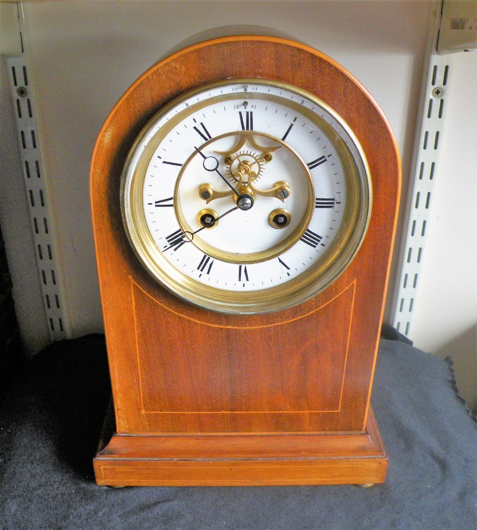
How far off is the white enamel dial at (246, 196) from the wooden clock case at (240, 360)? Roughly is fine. 13 centimeters
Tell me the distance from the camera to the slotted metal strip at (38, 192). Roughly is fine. 71 centimeters
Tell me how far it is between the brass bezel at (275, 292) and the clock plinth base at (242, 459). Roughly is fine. 13 centimeters
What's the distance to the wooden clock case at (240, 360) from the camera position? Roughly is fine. 59 centimeters
